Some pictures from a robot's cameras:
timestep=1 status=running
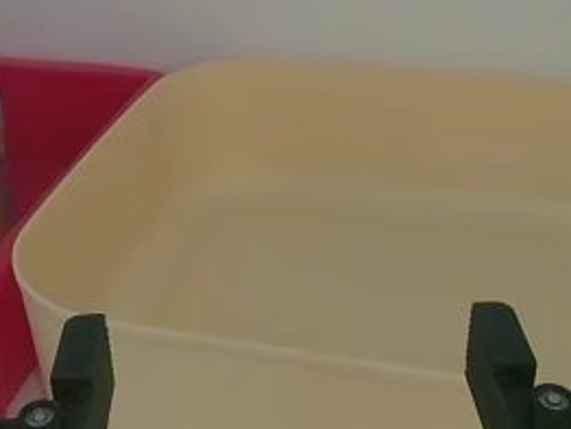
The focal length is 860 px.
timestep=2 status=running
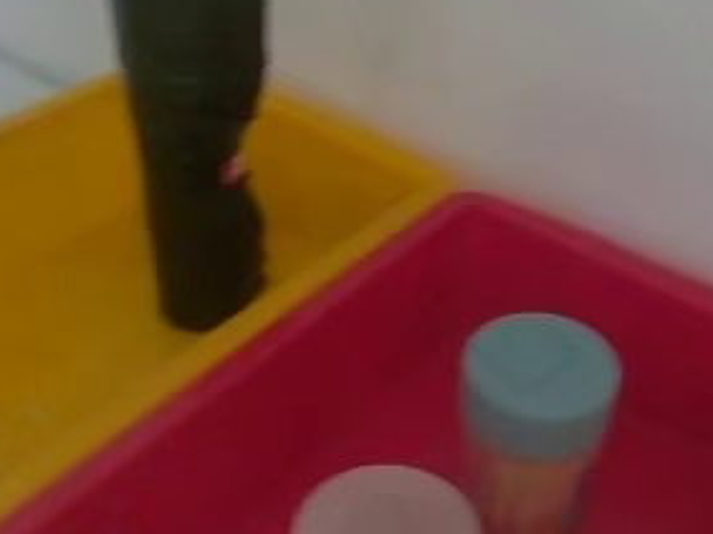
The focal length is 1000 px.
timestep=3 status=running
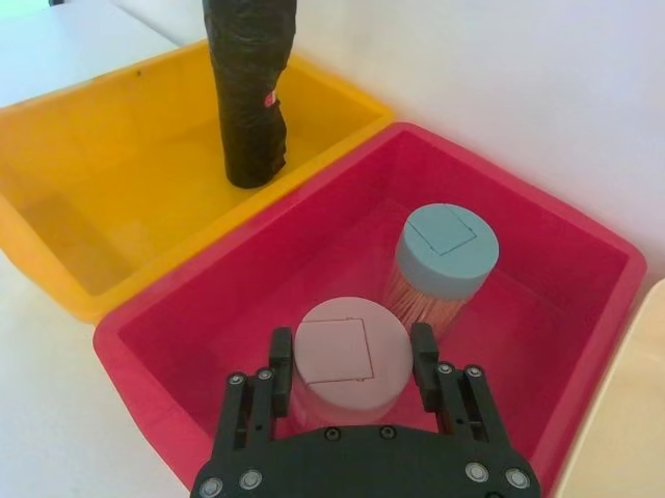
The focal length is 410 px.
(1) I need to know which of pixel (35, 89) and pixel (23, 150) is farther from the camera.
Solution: pixel (35, 89)
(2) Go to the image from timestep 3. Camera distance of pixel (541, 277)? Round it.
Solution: 30 cm
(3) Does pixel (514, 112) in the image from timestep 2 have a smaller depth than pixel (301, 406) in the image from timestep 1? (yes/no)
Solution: no
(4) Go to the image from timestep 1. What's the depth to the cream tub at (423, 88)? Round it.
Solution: 46 cm
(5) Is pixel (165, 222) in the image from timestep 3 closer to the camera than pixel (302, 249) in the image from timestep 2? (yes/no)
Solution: yes
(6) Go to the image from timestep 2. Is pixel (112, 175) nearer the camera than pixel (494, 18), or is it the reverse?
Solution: pixel (494, 18)
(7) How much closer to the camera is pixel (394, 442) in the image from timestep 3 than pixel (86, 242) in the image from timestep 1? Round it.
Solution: 26 cm
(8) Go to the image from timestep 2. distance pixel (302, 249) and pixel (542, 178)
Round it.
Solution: 12 cm
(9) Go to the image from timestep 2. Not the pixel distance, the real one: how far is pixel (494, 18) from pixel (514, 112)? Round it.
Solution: 4 cm
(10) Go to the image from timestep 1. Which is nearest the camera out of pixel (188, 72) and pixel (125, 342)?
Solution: pixel (125, 342)
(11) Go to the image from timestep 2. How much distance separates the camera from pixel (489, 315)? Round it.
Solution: 44 cm
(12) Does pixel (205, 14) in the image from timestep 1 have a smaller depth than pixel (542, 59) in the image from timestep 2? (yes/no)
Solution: no
